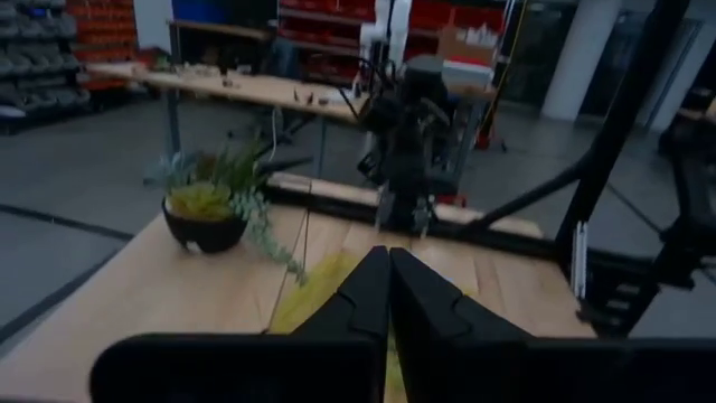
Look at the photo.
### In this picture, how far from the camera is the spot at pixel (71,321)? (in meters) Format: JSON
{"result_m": 0.324}

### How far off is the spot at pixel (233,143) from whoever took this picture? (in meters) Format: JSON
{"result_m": 3.631}

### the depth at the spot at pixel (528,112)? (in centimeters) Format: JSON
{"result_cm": 581.1}

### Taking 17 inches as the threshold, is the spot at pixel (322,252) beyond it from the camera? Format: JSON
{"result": true}

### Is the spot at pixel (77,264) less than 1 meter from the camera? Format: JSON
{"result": false}

